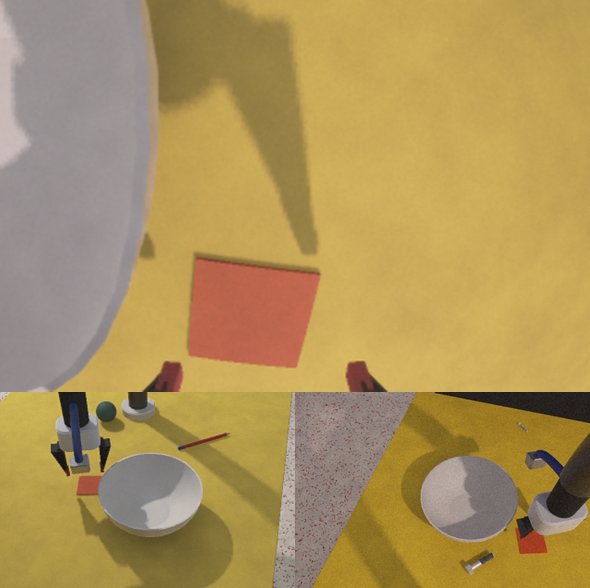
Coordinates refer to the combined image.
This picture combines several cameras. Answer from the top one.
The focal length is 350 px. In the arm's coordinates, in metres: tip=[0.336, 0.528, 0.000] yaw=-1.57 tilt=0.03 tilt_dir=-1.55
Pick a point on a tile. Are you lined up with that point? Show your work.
Tile: pixel (250, 312)
Going straight down, the gripper lands at: (262, 322)
Error right in the image ~ -0.005 m
Error up in the image ~ 0.006 m
Image right, in the arm's axes = (cos(yaw), sin(yaw)) = (cos(-1.57), sin(-1.57)) = (0.001, -1.000)
Image up, in the arm's axes = (-sin(yaw), cos(yaw)) = (1.000, 0.001)
Move = error right * image right + error up * image up = -0.005 * (0.001, -1.000) + 0.006 * (1.000, 0.001) = (0.006, 0.005) m
Target = tip + move = (0.336, 0.528) + (0.006, 0.005) = (0.342, 0.533) m
Length of the move = sqrt(0.006**2 + 0.005**2) = 0.008 m
Lined up (within 0.02 m)? 0.008 < 0.02, so yes
